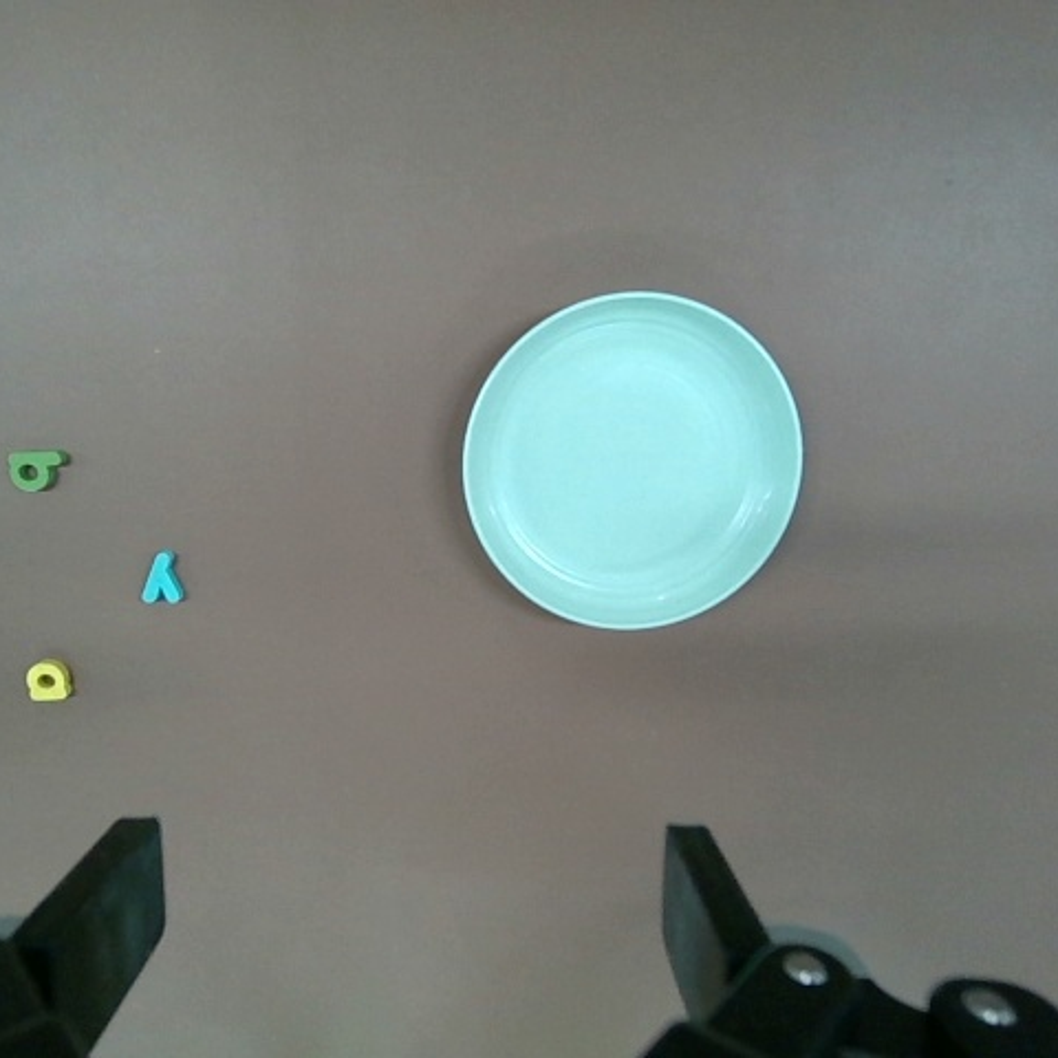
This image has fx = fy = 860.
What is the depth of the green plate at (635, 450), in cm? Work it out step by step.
True size ≈ 19.8 cm
Edges: (463, 461), (801, 461)
Size in the image = 801 − 463 = 338 px
Distance from the camera = focal length × true size ÷ size in the image = 860 × 19.8 ÷ 338 = 50.4 cm
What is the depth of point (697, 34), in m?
0.472
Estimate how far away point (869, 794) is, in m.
0.574
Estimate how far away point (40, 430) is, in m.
0.520
